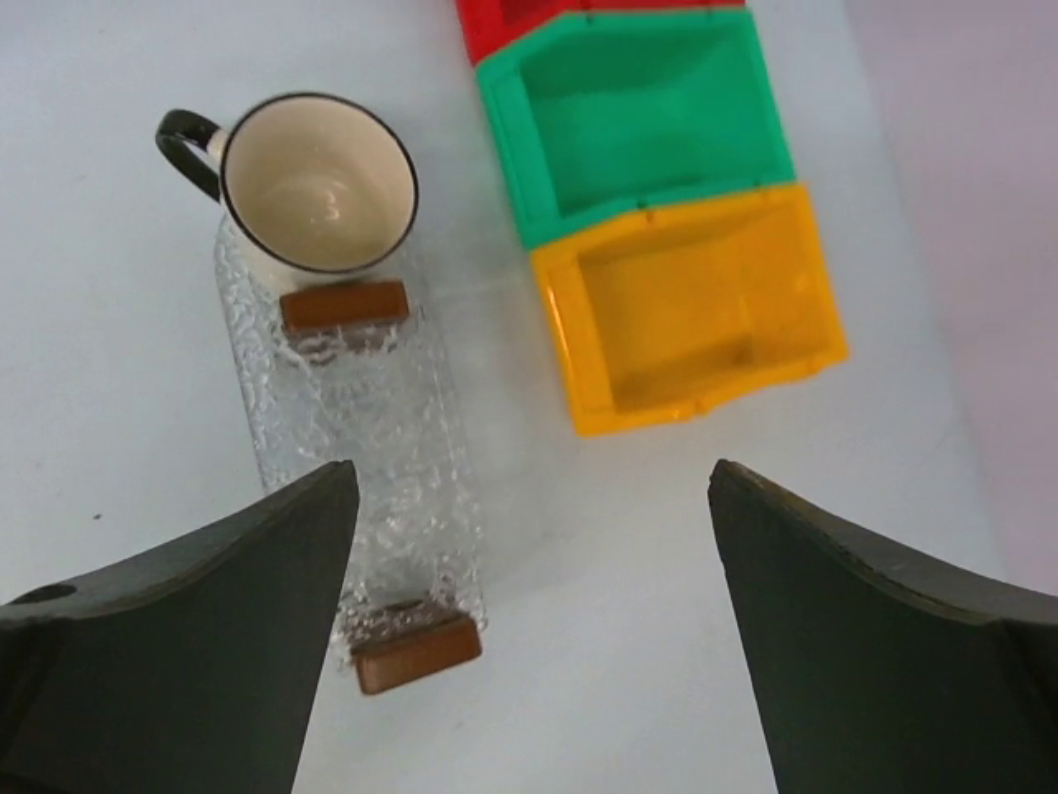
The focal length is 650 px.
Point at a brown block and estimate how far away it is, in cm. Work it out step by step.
Position in the image: (357, 301)
Opposite edges: (281, 313), (407, 298)
Span in the image = sqrt((407 - 281)^2 + (313 - 298)^2) = 127 px
True span: about 6.0 cm
Depth = focal length * true span / span in the image = 650 * 6.0 / 127 = 30.7 cm
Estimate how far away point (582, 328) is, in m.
0.398
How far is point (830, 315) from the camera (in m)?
0.424
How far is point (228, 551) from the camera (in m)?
0.091
